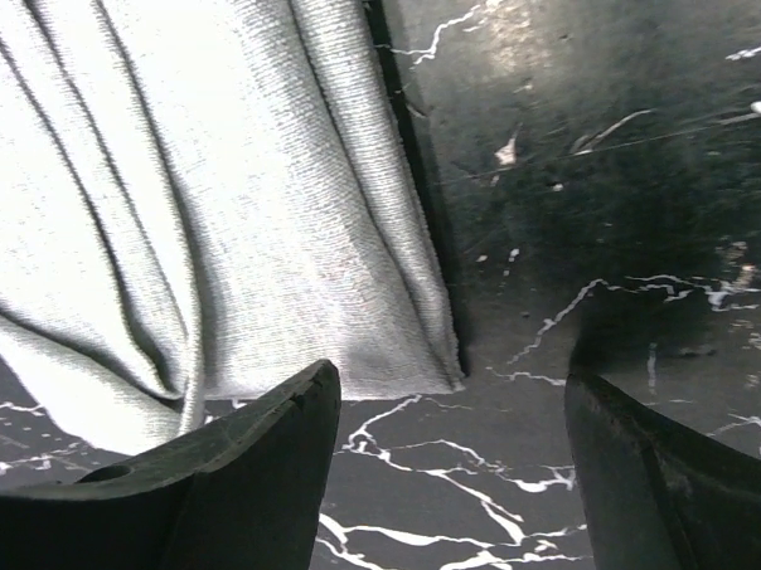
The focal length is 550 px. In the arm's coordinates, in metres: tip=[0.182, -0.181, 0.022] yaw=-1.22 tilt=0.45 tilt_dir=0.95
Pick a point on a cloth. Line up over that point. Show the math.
Cloth: pixel (184, 251)
Where the gripper would land: (456, 358)
Error right in the picture ~ -0.079 m
Error up in the picture ~ 0.027 m
Picture right, in the arm's axes = (cos(yaw), sin(yaw)) = (cos(-1.22), sin(-1.22)) = (0.344, -0.939)
Picture up, in the arm's axes = (-sin(yaw), cos(yaw)) = (0.939, 0.344)
Move = error right * picture right + error up * picture up = -0.079 * (0.344, -0.939) + 0.027 * (0.939, 0.344) = (-0.002, 0.083) m
Target = tip + move = (0.182, -0.181) + (-0.002, 0.083) = (0.180, -0.098) m
Distance to move = sqrt((-0.002)**2 + 0.083**2) = 0.083 m
Lined up before the move (within 0.02 m)? 0.083 >= 0.02, so no
